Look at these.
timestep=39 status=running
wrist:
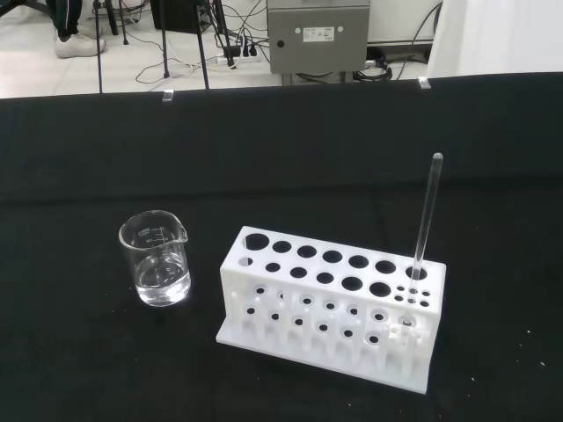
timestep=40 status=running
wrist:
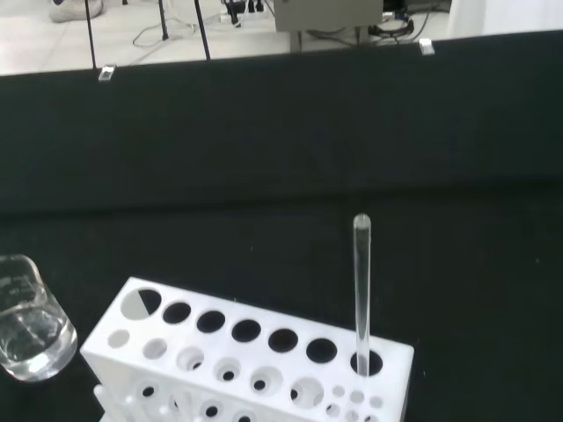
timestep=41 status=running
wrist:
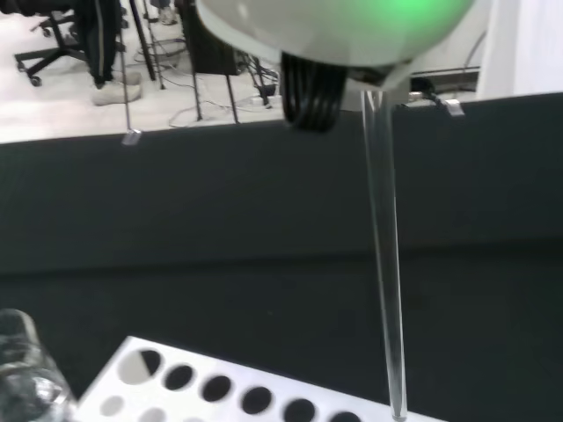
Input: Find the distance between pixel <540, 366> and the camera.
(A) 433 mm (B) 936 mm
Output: (A) 433 mm
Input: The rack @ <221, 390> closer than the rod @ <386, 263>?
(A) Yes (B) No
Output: (B) No
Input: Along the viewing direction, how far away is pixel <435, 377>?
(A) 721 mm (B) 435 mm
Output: (B) 435 mm
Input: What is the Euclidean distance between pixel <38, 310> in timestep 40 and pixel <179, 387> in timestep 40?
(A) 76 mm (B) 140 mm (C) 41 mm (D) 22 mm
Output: (B) 140 mm
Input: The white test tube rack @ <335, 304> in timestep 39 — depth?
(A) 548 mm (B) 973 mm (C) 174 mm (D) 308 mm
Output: (A) 548 mm
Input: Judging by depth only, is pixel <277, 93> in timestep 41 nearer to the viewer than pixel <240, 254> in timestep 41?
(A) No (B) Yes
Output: (A) No
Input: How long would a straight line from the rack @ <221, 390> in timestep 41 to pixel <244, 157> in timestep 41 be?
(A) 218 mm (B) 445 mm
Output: (B) 445 mm
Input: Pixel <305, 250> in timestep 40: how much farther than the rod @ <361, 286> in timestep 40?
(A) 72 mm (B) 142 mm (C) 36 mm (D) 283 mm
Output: (D) 283 mm
